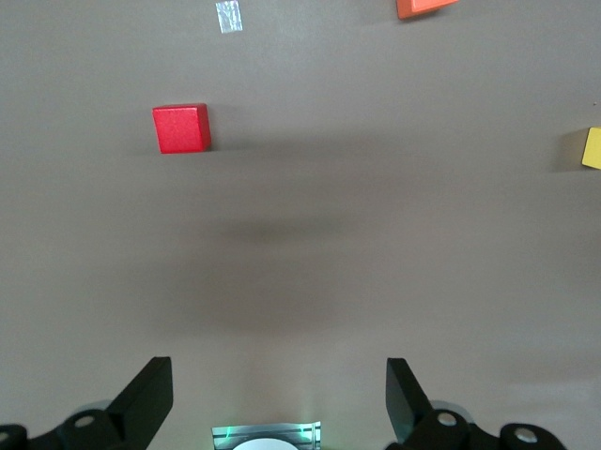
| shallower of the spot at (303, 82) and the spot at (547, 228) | The spot at (303, 82) |
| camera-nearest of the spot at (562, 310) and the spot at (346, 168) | The spot at (346, 168) |
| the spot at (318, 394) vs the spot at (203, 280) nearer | The spot at (203, 280) |
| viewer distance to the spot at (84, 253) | 49.6 cm |
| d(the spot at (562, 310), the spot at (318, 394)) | 42.9 cm |
